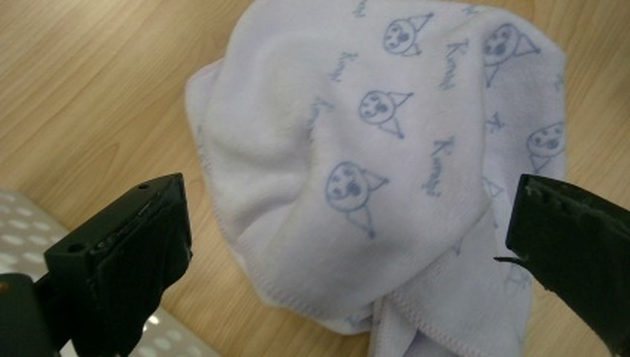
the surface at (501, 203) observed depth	0.179 m
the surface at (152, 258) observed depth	0.072 m
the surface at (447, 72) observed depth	0.151 m
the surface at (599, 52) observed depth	0.242 m
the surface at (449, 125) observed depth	0.140 m
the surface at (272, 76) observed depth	0.175 m
